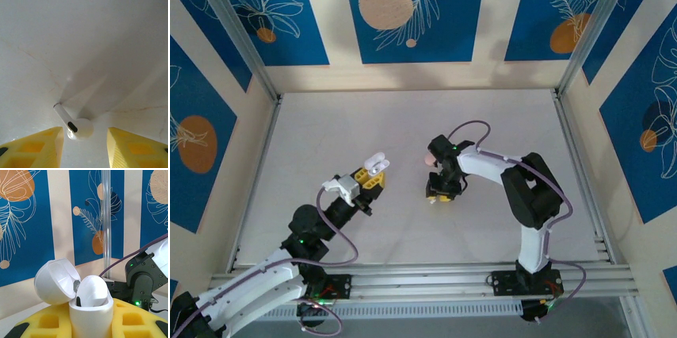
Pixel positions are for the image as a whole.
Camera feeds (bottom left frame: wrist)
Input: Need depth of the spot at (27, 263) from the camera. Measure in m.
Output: 0.639 m
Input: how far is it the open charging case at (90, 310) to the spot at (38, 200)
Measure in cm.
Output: 67.1 cm
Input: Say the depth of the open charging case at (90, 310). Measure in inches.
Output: 2.2 in
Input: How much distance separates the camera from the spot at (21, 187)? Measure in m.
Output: 0.587 m
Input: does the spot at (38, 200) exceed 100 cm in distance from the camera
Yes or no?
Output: no
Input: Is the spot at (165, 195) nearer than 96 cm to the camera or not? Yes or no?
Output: yes
